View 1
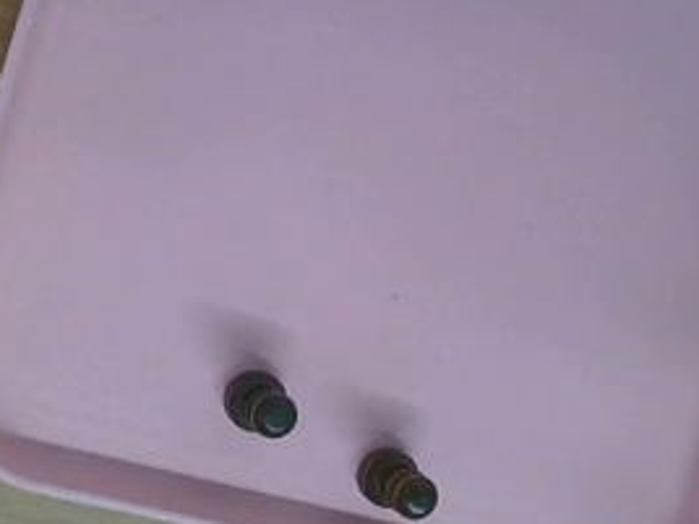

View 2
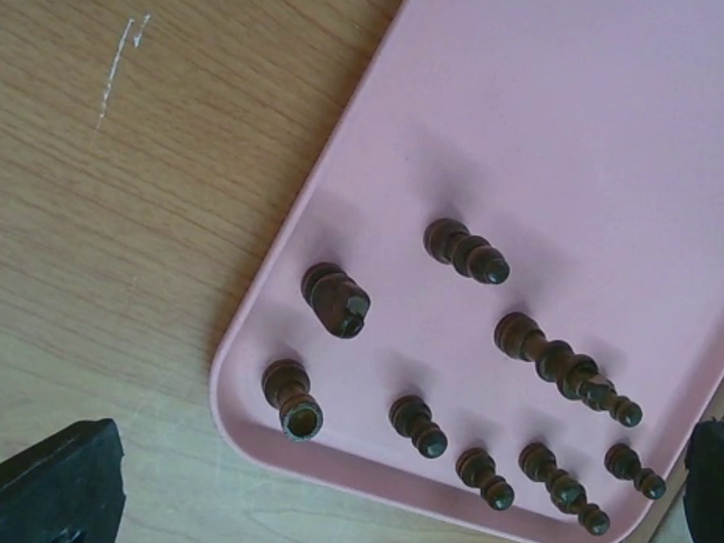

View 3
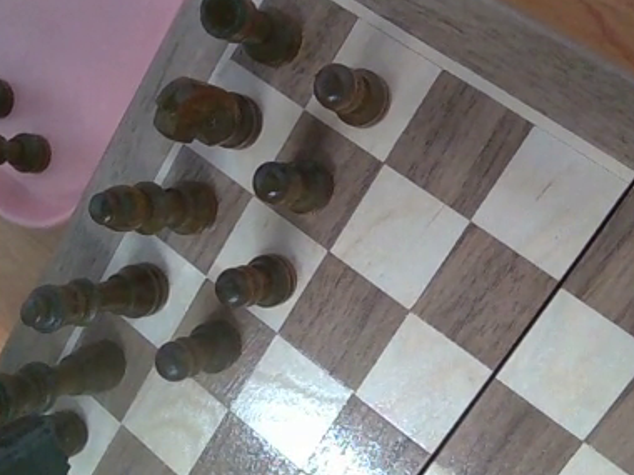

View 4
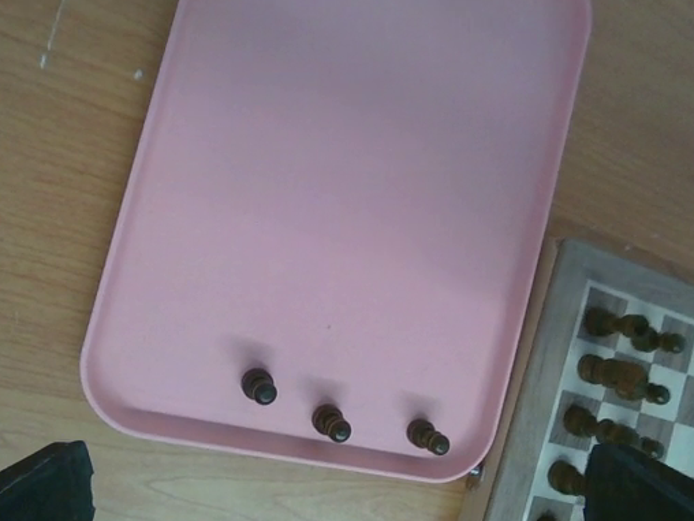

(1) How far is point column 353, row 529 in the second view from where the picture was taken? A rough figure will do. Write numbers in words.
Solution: twenty-five centimetres
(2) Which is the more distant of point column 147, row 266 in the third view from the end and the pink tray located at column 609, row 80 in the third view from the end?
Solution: the pink tray located at column 609, row 80 in the third view from the end
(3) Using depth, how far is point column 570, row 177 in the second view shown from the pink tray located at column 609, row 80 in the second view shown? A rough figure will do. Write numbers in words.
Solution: four centimetres
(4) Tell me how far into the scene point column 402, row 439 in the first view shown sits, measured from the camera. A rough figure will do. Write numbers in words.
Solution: twenty-eight centimetres
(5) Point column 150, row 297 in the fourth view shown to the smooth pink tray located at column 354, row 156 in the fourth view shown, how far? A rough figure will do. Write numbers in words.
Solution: thirteen centimetres
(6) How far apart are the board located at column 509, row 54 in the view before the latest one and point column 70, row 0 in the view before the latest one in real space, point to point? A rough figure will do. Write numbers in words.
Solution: seventeen centimetres
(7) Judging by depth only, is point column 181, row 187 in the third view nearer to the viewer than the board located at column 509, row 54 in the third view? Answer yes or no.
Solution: no
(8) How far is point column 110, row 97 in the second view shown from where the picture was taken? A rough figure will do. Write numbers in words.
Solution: eighteen centimetres
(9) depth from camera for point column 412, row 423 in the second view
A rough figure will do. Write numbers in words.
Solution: twenty-three centimetres
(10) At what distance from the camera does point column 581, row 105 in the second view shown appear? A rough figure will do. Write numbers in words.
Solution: twenty-three centimetres
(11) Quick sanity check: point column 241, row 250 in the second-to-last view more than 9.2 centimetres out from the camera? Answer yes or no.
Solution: yes
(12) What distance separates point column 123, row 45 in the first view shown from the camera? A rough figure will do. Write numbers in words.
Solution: twenty-five centimetres
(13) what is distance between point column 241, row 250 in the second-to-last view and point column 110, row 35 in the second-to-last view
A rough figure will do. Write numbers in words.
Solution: ten centimetres
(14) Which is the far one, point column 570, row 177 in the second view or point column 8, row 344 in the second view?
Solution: point column 570, row 177 in the second view
